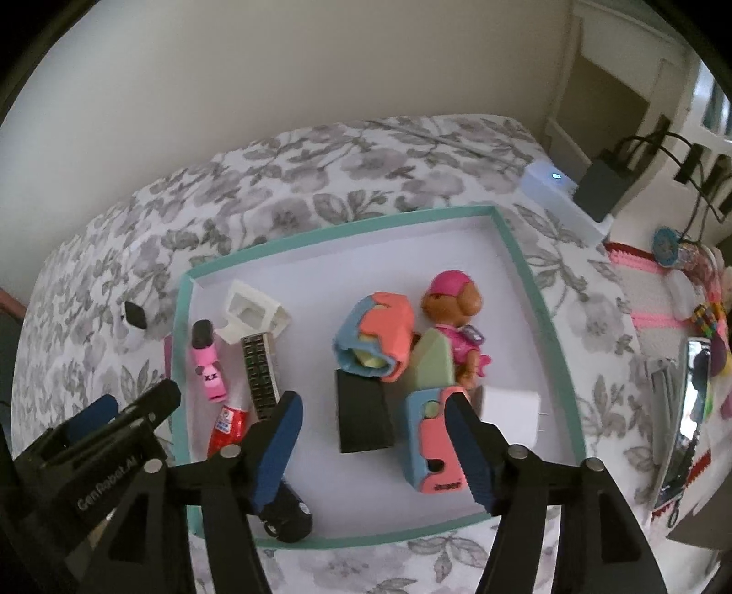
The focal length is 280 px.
Q: How much larger is the depth of the shallow tray seen at [526, 274] than that of the spot at pixel [420, 429]?
A: 4 centimeters
B: 9 centimeters
A: A
Q: Tell me the distance from the viewpoint to the spot at pixel [533, 318].
A: 19 centimeters
B: 41 centimeters
A: A
Q: What's the depth of the black block seen at [363, 422] in this frame?
A: 15 centimeters
B: 8 centimeters
C: 50 centimeters
D: 27 centimeters
A: A
Q: I want to know how far the shallow tray seen at [526, 274] is from the black block seen at [363, 422].
A: 34 centimeters
B: 4 centimeters
C: 8 centimeters
D: 16 centimeters
A: D
Q: In terms of distance from the camera, does the spot at pixel [487, 95] exceed the silver key-patterned bar seen at [261, 377]?
A: No
B: Yes
A: B
